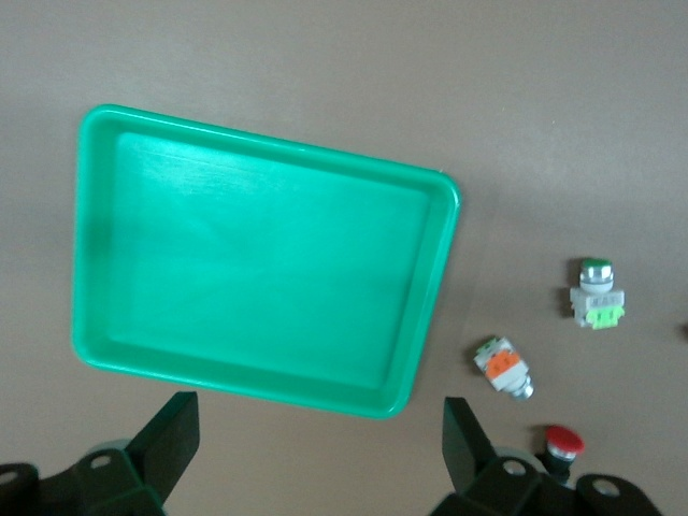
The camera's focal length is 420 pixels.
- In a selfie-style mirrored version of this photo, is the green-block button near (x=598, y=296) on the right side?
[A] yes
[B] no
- B
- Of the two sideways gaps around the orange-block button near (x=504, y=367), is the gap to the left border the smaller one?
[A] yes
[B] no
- B
